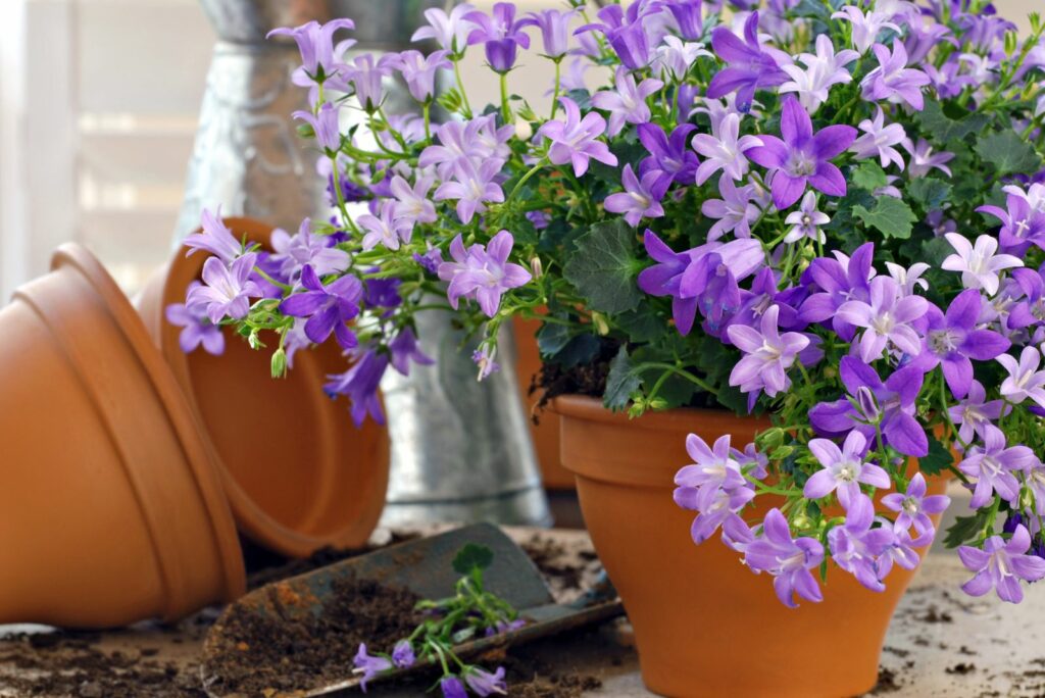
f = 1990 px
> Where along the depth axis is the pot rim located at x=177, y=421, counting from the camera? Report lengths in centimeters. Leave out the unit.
76
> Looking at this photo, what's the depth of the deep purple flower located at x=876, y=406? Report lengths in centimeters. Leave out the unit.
56
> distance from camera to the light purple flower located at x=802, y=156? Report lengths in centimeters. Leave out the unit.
58
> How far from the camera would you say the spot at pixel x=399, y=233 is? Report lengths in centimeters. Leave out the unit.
64
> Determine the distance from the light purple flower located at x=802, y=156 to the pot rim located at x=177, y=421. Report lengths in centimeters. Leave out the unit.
29
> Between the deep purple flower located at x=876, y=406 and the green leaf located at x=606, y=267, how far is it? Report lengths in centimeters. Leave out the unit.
10
